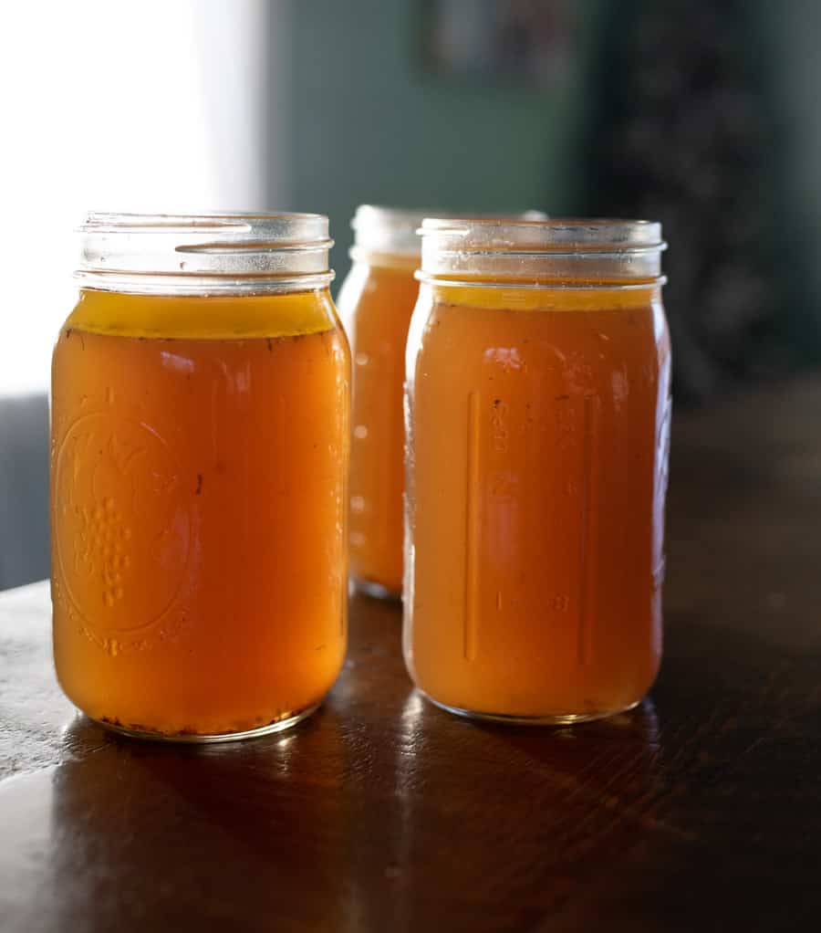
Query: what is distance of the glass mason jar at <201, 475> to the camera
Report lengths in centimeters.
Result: The depth of the glass mason jar at <201, 475> is 62.6 centimeters.
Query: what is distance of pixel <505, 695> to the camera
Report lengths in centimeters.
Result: The depth of pixel <505, 695> is 66.4 centimeters.
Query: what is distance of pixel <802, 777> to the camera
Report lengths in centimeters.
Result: The depth of pixel <802, 777> is 63.0 centimeters.
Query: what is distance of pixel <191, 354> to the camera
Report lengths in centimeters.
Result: The depth of pixel <191, 354> is 62.1 centimeters.
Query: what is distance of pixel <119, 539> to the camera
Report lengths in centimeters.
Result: The depth of pixel <119, 539> is 63.3 centimeters.
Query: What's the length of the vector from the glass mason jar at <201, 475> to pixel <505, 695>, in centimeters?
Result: A straight line from the glass mason jar at <201, 475> to pixel <505, 695> would be 13.0 centimeters long.
